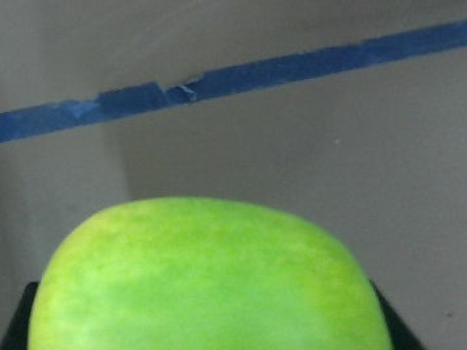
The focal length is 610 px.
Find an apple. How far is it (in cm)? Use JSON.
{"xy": [170, 298], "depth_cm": 13.0}
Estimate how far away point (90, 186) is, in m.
0.211
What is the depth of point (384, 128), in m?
0.223
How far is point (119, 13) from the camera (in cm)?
20.5
